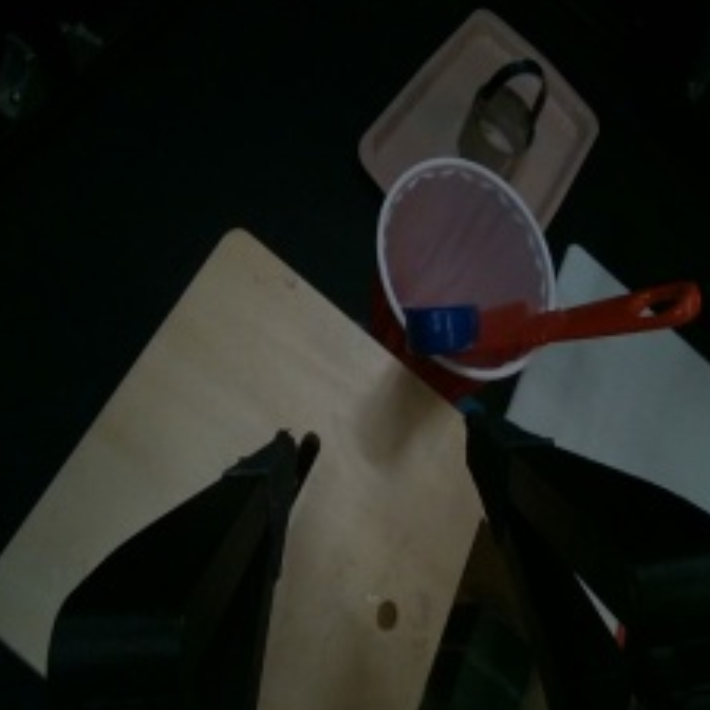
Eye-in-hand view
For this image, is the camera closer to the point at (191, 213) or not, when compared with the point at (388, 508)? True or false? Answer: False.
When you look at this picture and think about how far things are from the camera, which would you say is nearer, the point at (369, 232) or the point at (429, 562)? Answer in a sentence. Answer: The closer one is the point at (429, 562).
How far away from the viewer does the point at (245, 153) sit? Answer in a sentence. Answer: The depth is 34.7 cm.
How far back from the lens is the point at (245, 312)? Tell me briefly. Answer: Somewhere near 20.4 cm.
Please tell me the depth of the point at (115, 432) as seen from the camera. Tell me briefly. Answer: Somewhere near 18.1 cm.
